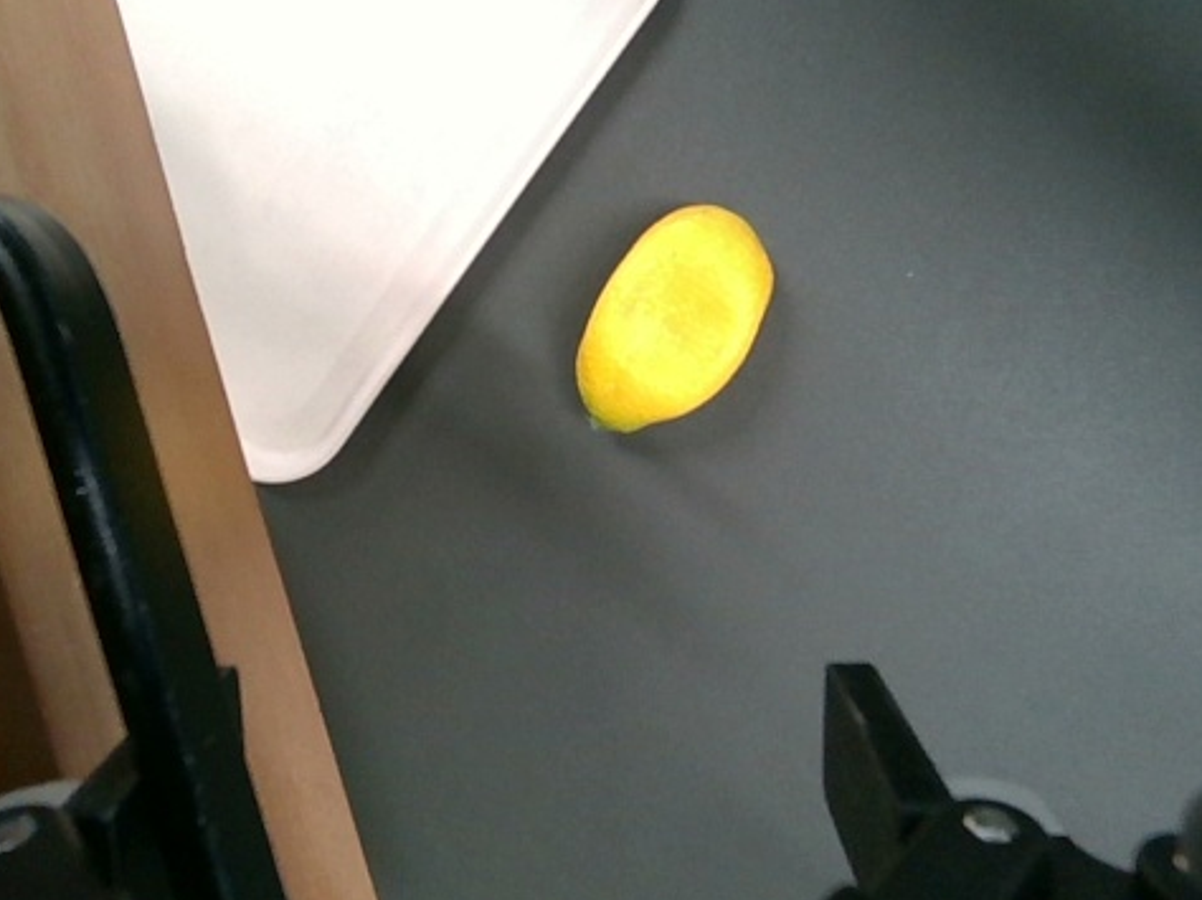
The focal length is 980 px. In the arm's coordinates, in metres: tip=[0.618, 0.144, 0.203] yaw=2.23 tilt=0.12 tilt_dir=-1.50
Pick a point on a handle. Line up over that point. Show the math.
Handle: pixel (95, 498)
Spot straight below the gripper: (620, 448)
Offset right in the image: about -0.040 m
Offset up in the image: about 0.040 m, after correcting for the viewing angle (in raw pixels, the point is below the landing spot)
Image right, in the arm's axes = (cos(yaw), sin(yaw)) = (cos(2.23), sin(2.23)) = (-0.612, 0.790)
Image up, in the arm's axes = (-sin(yaw), cos(yaw)) = (-0.790, -0.612)
Move = offset right * image right + offset up * image up = -0.040 * (-0.612, 0.790) + 0.040 * (-0.790, -0.612) = (-0.007, -0.056) m
Target = tip + move = (0.618, 0.144) + (-0.007, -0.056) = (0.611, 0.088) m
Distance to move = sqrt((-0.007)^2 + (-0.056)^2) = 0.056 m
Lined up before moving (within 0.02 m)? 0.056 >= 0.02, so no
